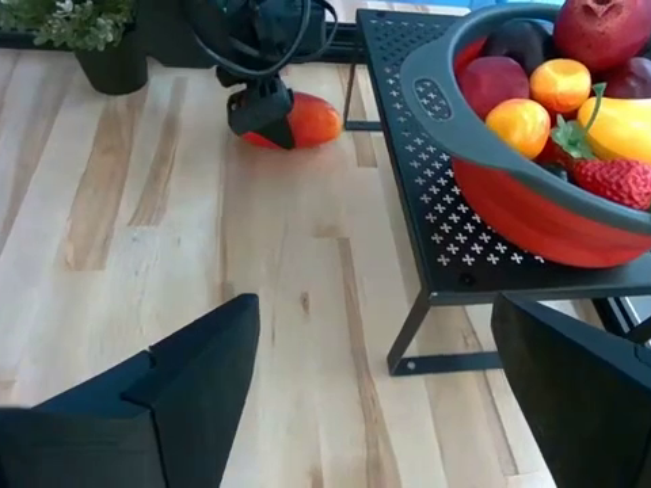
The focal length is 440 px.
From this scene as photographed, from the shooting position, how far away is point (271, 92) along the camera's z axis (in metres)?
0.38

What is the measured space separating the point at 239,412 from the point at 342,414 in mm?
259

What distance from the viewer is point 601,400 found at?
0.07 metres

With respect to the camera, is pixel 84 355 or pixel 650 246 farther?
pixel 84 355

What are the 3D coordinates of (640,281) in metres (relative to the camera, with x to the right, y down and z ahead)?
(0.194, 0.023, 0.262)

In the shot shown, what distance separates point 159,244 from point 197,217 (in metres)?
0.04

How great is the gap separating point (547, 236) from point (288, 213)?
264mm

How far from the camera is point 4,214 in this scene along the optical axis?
410 mm

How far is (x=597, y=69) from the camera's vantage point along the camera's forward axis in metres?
0.23

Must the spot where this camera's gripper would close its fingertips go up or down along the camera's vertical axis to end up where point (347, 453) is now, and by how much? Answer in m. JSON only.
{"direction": "down", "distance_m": 0.133}

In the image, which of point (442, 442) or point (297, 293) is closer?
point (442, 442)

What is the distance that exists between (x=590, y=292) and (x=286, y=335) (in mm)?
225

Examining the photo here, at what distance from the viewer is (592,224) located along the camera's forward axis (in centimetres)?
19.7

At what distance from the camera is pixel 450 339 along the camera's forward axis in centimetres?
37.8

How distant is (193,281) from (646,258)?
34.2 cm

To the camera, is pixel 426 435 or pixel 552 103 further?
pixel 426 435

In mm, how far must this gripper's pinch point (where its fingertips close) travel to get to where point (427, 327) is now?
288

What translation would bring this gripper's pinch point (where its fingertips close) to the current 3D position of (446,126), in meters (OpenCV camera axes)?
(0.042, -0.073, 0.095)

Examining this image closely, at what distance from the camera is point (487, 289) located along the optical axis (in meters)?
0.25

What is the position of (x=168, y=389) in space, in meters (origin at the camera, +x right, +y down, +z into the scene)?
(-0.022, 0.021, 0.063)

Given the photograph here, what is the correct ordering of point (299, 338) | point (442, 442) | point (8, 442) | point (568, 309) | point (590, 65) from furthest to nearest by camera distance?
point (568, 309) → point (299, 338) → point (442, 442) → point (590, 65) → point (8, 442)

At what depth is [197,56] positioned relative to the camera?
0.32 meters

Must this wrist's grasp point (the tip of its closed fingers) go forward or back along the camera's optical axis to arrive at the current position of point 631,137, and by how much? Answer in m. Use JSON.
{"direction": "forward", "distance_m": 0.094}

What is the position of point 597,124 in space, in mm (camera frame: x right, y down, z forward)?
(136, -60, 213)

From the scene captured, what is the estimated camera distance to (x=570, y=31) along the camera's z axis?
22.4 cm

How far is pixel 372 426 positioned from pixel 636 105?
266 mm

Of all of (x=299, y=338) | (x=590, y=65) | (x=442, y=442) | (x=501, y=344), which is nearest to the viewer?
(x=501, y=344)
